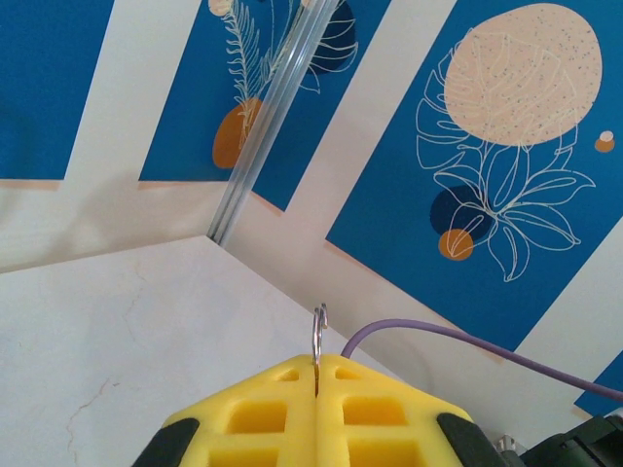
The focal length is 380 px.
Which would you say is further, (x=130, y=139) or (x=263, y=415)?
(x=130, y=139)

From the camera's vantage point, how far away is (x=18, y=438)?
33.9 cm

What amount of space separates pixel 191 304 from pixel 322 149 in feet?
1.338

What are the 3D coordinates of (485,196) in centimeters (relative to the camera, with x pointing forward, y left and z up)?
(69.2, -31.4, 6.7)

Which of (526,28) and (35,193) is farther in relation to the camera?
(526,28)

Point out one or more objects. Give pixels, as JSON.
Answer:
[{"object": "purple cable", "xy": [468, 339]}, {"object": "keyring", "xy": [317, 332]}]

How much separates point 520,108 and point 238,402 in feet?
2.416

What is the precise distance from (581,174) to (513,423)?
468mm

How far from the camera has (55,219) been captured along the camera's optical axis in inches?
21.20

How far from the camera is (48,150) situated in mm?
475

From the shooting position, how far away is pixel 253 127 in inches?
32.57

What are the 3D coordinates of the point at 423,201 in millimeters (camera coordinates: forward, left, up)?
(736, -215, 60)

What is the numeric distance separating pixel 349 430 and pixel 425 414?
0.013 meters

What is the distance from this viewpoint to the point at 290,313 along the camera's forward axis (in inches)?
29.22

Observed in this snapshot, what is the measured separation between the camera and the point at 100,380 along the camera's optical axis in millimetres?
426

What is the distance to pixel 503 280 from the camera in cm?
69.4

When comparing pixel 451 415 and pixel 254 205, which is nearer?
pixel 451 415

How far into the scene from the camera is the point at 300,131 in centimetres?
82.1
